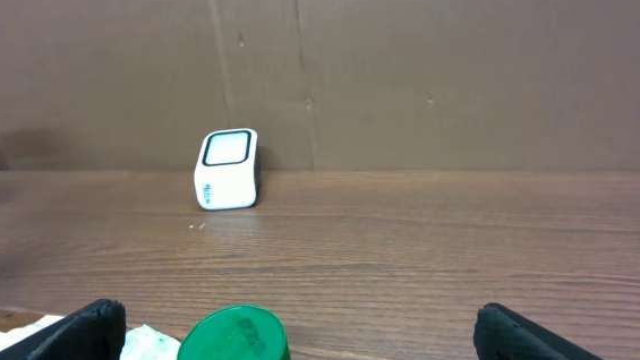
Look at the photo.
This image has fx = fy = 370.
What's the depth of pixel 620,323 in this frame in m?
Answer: The distance between the lens and pixel 620,323 is 0.310 m.
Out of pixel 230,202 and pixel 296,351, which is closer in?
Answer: Looking at pixel 230,202 and pixel 296,351, what sits nearer the lens is pixel 296,351.
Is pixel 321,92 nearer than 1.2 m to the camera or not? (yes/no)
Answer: Yes.
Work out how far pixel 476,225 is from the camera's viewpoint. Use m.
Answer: Measured from the camera, pixel 476,225 is 0.456 m away.
